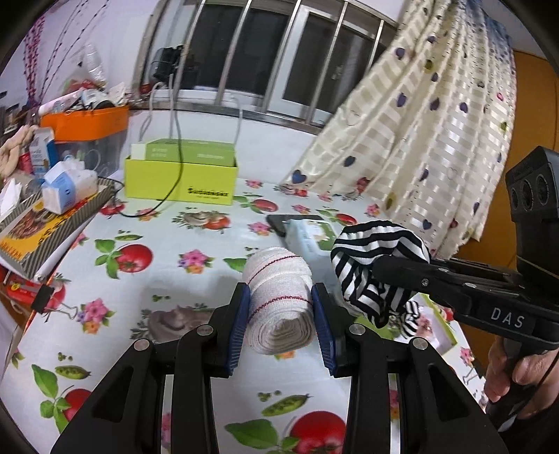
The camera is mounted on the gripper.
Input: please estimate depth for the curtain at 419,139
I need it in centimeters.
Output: 58.8
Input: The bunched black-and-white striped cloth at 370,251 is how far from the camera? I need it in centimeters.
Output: 13.3
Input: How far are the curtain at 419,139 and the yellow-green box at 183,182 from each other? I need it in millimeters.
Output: 761
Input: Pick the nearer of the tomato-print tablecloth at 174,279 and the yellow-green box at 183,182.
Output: tomato-print tablecloth
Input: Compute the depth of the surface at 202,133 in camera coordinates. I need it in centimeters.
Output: 55.6
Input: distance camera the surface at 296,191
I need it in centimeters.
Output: 68.6
